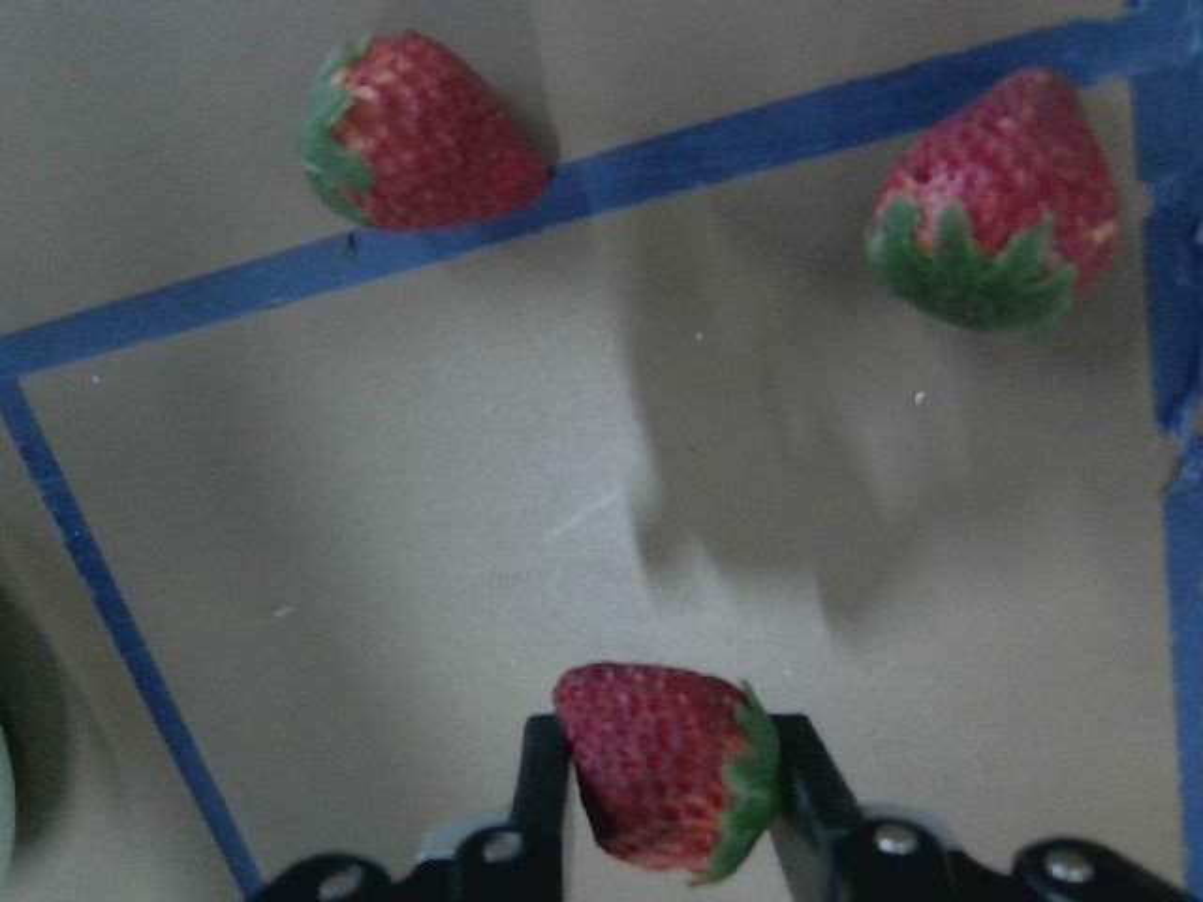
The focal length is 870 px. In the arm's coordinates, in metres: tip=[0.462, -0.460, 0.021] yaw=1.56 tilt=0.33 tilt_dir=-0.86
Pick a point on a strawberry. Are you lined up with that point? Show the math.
Strawberry: pixel (658, 758)
Where the gripper would land: (670, 767)
Error right in the picture ≈ 0.004 m
Error up in the picture ≈ 0.022 m
Picture right, in the arm's axes = (cos(yaw), sin(yaw)) = (cos(1.56), sin(1.56)) = (0.011, 1.000)
Picture up, in the arm's axes = (-sin(yaw), cos(yaw)) = (-1.000, 0.011)
Move = error right × picture right + error up × picture up = 0.004 × (0.011, 1.000) + 0.022 × (-1.000, 0.011) = (-0.022, 0.004) m
New position = tip + move = (0.462, -0.460) + (-0.022, 0.004) = (0.440, -0.456) m
Length of the move = √((-0.022)² + 0.004²) = 0.022 m
Lined up (within 0.02 m)? 0.022 ≥ 0.02, so no
